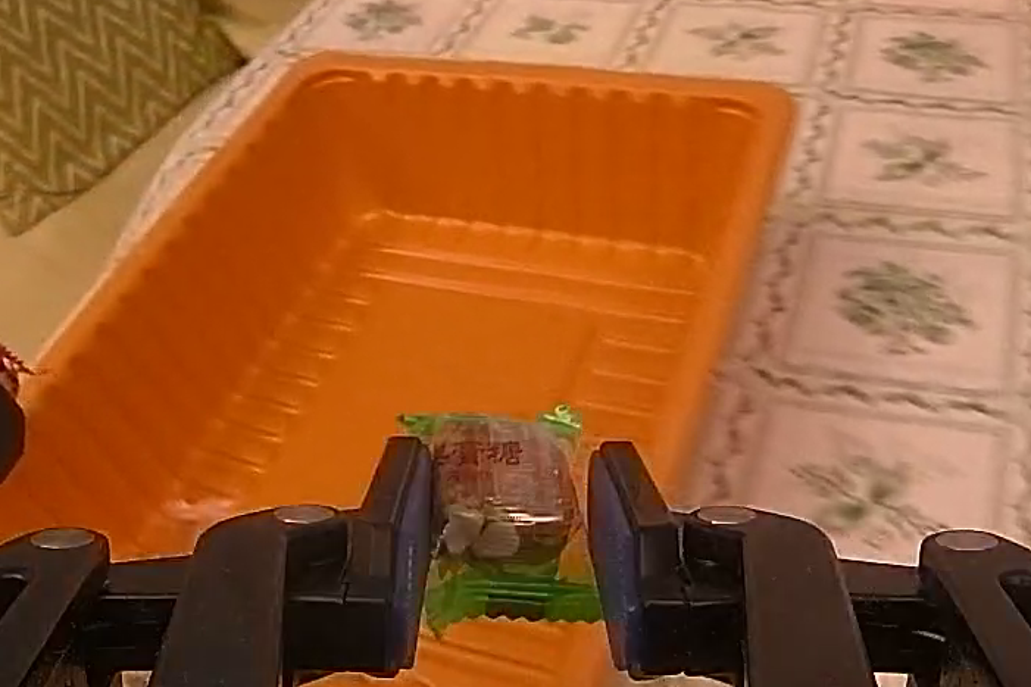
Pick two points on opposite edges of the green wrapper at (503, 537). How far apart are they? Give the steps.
Actual size ≈ 2.7 cm
Edge pixels: (491, 416), (512, 620)
Size in pixels = √((512 − 491)² + (620 − 416)²) = 205 px
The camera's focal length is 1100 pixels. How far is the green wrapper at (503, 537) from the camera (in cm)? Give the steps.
Distance = focal length × actual size / size in pixels = 1100 × 2.7 / 205 = 14.5 cm
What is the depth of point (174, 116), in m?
1.260
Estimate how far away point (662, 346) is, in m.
0.400
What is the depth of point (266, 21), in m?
1.278
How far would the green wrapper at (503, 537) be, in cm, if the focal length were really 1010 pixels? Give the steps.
Distance = focal length × actual size / size in pixels = 1010 × 2.7 / 205 = 13.3 cm
